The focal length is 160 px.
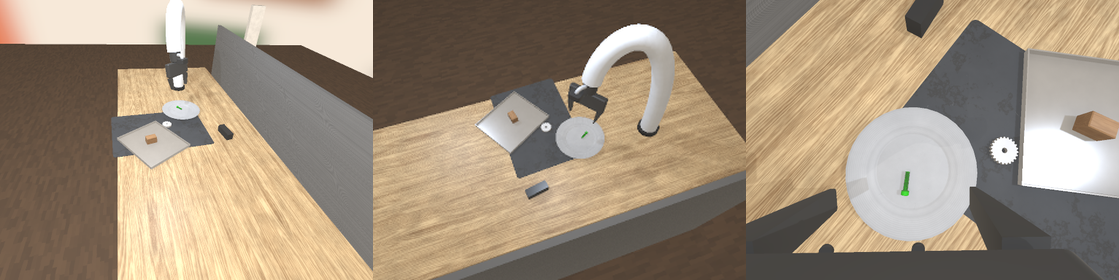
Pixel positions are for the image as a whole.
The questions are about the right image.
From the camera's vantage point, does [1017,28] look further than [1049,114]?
Yes

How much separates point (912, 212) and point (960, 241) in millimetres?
89

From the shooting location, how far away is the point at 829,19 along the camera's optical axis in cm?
30.3

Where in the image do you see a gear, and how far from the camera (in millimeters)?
(1007, 148), 267 millimeters

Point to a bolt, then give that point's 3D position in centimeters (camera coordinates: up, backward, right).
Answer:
(905, 185), at (-7.1, -24.9, -4.1)

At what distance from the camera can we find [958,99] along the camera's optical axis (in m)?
0.286

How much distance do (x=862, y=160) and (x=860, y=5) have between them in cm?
29.9

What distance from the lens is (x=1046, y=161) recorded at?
0.888 ft

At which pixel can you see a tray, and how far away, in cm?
(1054, 118), 28.2 cm

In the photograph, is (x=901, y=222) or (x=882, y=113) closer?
(x=901, y=222)

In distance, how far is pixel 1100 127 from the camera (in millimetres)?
249

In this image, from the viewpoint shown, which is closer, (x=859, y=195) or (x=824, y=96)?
(x=859, y=195)

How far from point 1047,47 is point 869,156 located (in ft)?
1.266

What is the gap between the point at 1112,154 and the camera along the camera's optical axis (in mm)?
275

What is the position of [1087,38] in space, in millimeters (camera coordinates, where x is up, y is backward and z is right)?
(199, -311, 303)

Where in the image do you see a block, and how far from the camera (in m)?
(922,16), 0.274 m

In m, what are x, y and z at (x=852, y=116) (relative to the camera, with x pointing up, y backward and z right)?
(0.041, -0.277, -0.140)

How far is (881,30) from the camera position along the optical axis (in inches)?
11.90

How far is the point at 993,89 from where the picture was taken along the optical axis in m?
0.290

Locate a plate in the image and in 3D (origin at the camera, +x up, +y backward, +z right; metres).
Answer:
(929, 168), at (-0.047, -0.263, -0.005)

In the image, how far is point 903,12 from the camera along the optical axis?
1.014ft

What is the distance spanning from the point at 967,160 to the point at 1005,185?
78 mm
